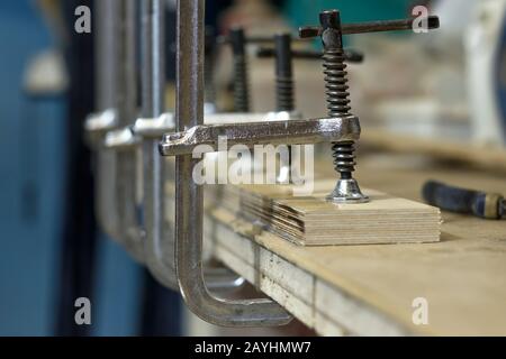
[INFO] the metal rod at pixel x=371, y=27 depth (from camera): 1.09 m
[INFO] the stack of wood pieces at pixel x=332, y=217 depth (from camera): 1.03 m
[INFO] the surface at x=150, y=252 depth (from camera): 1.33 m
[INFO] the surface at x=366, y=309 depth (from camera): 0.88 m
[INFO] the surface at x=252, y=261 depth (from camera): 1.12 m
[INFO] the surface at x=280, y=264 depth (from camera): 1.03 m
